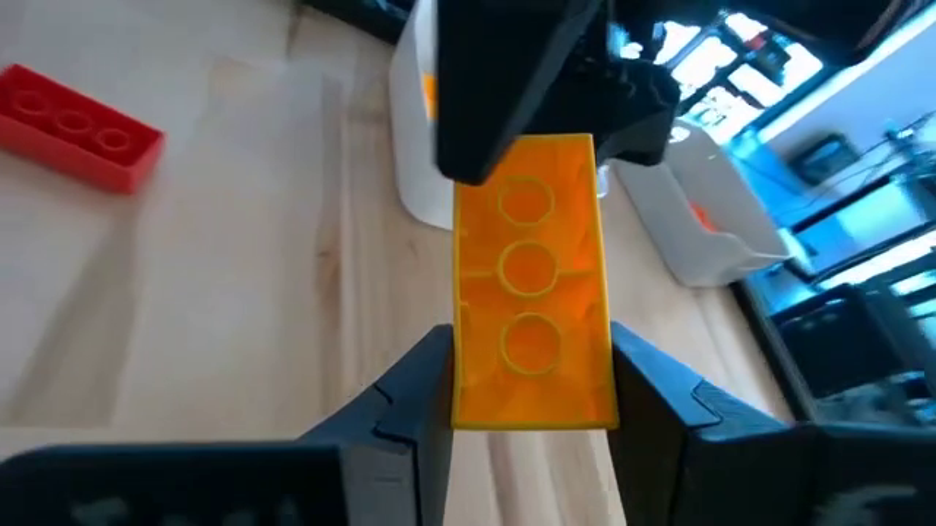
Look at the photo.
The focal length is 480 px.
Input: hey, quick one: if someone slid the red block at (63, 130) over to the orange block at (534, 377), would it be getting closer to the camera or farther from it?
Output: closer
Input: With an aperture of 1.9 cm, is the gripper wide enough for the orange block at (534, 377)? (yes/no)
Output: no
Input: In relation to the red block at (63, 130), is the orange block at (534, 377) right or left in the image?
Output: right
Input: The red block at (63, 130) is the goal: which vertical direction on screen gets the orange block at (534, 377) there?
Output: up
